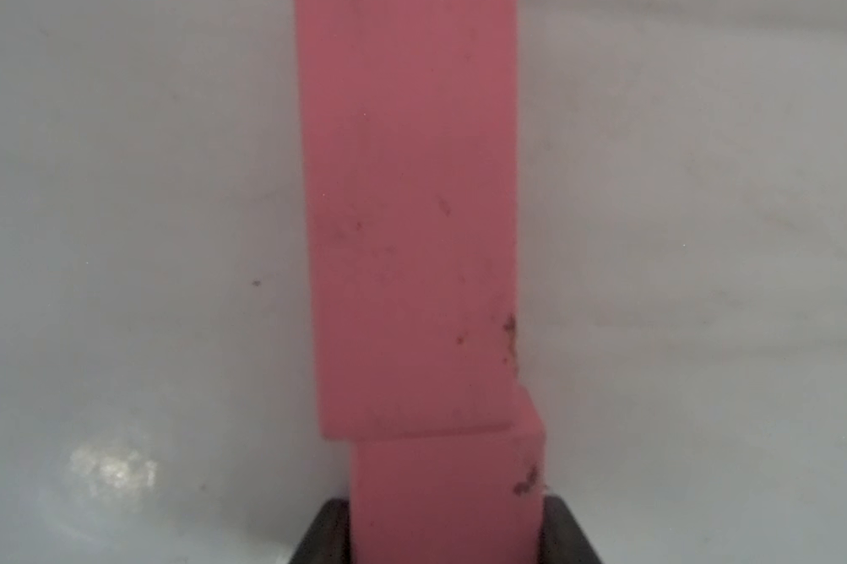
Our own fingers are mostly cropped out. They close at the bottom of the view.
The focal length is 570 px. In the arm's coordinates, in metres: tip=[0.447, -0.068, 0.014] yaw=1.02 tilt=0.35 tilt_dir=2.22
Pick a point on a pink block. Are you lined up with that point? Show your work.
Pink block: at (443, 507)
Spot straight below the gripper: (445, 532)
Gap right in the image ≈ -0.003 m
Gap up in the image ≈ 0.014 m
Image right, in the arm's axes = (cos(yaw), sin(yaw)) = (cos(1.02), sin(1.02)) = (0.523, 0.852)
Image up, in the arm's axes = (-sin(yaw), cos(yaw)) = (-0.852, 0.523)
Move = gap right · image right + gap up · image up = -0.003 · (0.523, 0.852) + 0.014 · (-0.852, 0.523) = (-0.013, 0.005) m
Goal = tip + move = (0.447, -0.068) + (-0.013, 0.005) = (0.434, -0.063) m
Length of the move = √((-0.013)² + 0.005²) = 0.014 m
Lined up (within 0.02 m)? 0.014 < 0.02, so yes
